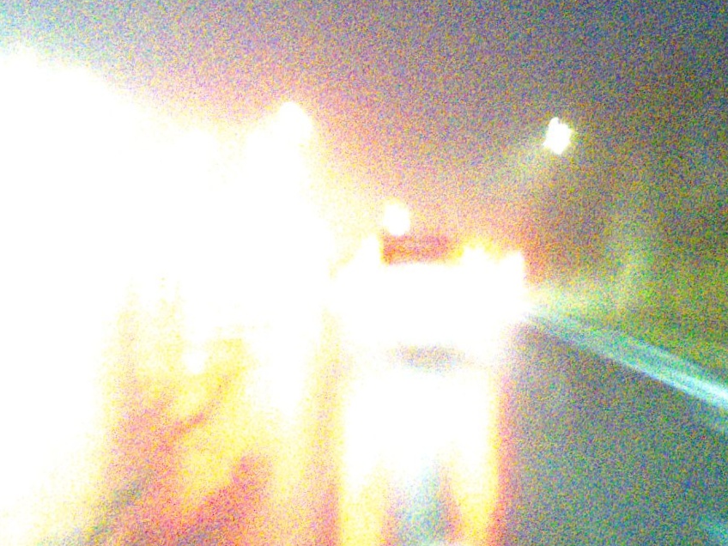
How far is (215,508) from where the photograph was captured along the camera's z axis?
7.67m

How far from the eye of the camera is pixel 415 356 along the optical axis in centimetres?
1573

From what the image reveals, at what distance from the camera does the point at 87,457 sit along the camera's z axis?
31.2 ft

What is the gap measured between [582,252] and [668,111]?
6169mm

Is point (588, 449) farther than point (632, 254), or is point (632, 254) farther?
point (632, 254)

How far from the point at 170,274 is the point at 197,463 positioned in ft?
188

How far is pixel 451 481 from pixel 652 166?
16217 millimetres

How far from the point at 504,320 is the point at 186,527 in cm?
861

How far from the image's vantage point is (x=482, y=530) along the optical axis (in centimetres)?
697

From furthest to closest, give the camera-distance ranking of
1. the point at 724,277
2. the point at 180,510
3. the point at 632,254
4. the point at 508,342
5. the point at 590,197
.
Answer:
the point at 590,197 → the point at 632,254 → the point at 724,277 → the point at 508,342 → the point at 180,510

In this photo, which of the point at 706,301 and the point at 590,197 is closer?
the point at 706,301

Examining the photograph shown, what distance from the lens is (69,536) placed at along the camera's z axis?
7.07 m

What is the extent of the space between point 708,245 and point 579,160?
1369 centimetres

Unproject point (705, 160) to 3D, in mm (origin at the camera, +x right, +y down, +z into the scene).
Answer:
(7426, -2314, 29603)

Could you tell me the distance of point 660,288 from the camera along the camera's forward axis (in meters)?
28.8

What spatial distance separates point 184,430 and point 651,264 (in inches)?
847

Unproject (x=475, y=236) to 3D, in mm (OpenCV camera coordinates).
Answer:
(1282, -397, 15978)

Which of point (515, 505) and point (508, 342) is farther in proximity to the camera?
point (508, 342)

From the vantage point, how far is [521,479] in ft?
28.6

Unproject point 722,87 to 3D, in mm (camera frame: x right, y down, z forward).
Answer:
(8037, -3979, 30431)

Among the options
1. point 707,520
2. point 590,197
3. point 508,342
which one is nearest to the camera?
point 707,520

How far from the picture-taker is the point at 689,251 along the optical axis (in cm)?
2769

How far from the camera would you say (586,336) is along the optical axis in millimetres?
19485
